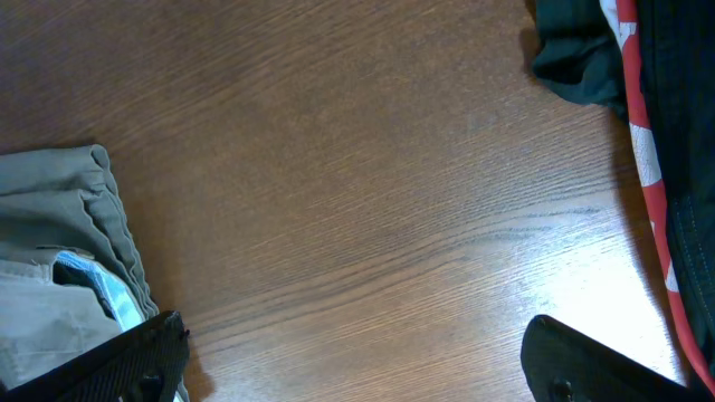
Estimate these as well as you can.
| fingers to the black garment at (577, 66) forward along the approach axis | 16.8 centimeters |
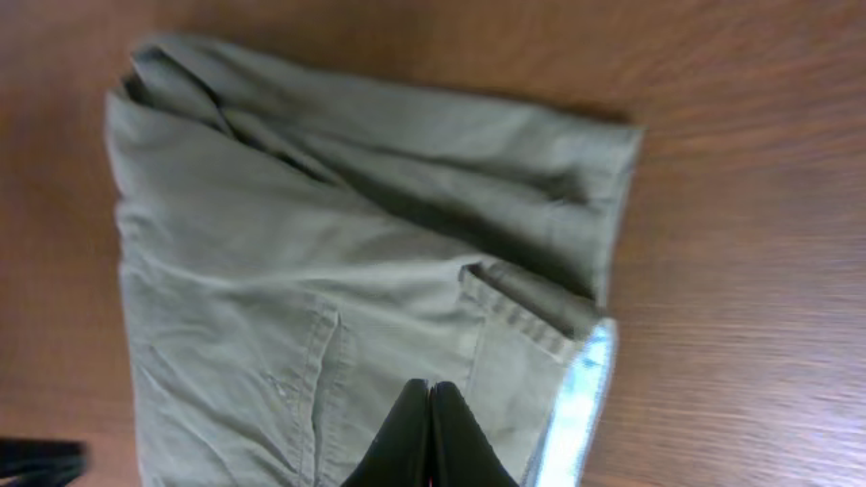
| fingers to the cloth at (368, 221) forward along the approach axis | 12.7 centimeters |
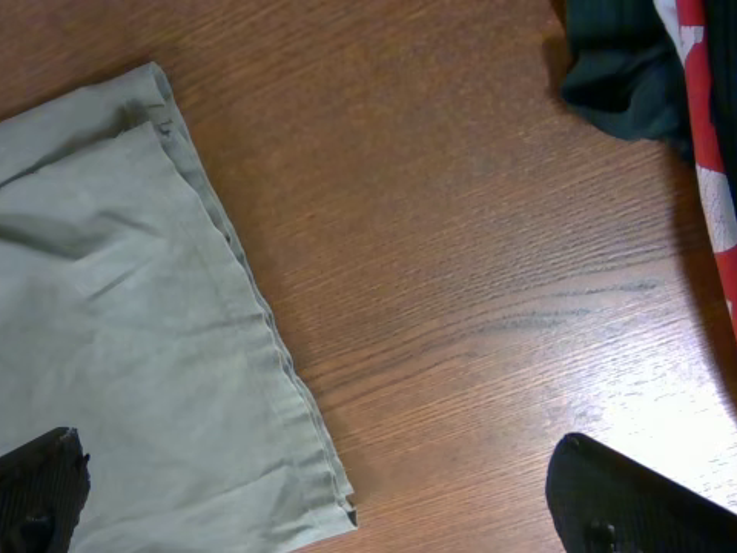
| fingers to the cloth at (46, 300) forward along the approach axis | 17.8 centimeters |
